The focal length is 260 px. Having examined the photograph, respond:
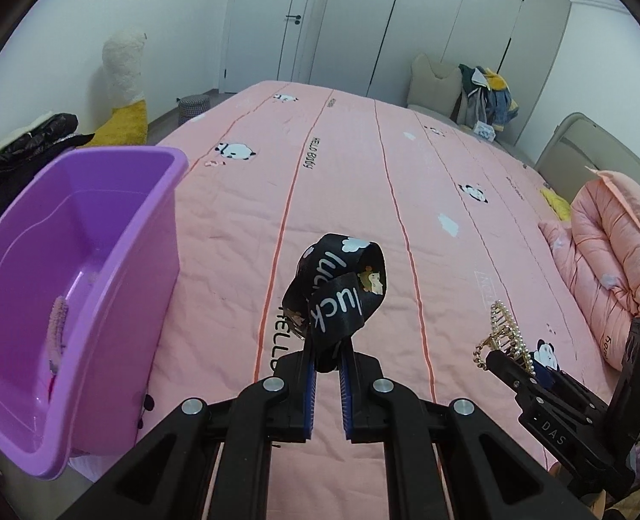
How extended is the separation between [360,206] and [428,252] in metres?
0.176

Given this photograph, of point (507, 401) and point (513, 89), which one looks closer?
point (507, 401)

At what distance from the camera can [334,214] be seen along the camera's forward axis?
528 mm

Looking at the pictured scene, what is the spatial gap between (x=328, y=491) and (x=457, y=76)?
235.4 cm

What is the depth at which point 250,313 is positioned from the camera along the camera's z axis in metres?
0.353

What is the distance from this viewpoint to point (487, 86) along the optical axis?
1348 millimetres

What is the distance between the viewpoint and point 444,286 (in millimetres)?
456

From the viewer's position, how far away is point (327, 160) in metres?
0.673

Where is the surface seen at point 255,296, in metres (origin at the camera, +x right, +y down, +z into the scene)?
(-0.094, 0.053, 0.371)

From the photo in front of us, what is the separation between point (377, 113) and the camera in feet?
3.611

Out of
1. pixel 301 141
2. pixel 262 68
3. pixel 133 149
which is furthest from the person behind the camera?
pixel 262 68

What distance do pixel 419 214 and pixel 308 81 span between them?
1.984 metres

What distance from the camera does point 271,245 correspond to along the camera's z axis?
43.8 centimetres

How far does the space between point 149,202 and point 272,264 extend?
240mm

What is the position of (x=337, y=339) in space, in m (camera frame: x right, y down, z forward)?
(0.006, 0.029, 0.093)

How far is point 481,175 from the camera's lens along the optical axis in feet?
2.997

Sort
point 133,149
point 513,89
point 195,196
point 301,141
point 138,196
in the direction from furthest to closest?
point 513,89, point 301,141, point 195,196, point 138,196, point 133,149

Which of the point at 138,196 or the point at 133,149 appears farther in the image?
the point at 138,196

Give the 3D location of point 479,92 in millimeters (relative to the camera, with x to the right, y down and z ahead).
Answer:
(1183, -1281, 1400)

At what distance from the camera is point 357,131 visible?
0.877 m

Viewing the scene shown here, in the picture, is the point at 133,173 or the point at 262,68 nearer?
the point at 133,173

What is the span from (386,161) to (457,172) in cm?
32.4

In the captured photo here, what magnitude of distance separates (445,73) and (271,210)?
1984 millimetres
